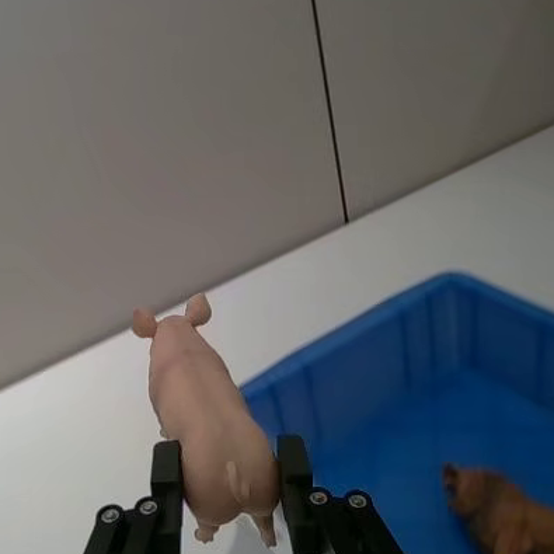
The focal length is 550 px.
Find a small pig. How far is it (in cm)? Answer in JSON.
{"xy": [230, 470], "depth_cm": 16.8}
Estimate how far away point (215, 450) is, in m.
0.17
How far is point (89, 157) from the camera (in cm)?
45.9
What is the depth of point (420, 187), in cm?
62.3
